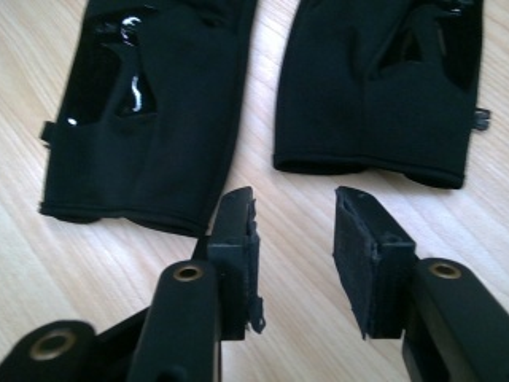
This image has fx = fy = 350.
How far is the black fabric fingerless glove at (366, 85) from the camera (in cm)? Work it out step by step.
Physical size ≈ 9.7 cm
Endpoints: (281, 78), (476, 95)
Size in the image = √((476 - 281)² + (95 - 78)²) = 196 px
Depth = focal length × physical size / size in the image = 350 × 9.7 / 196 = 17.3 cm
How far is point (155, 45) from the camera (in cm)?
18.3
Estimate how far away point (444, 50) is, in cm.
17.2
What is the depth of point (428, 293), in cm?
6.3
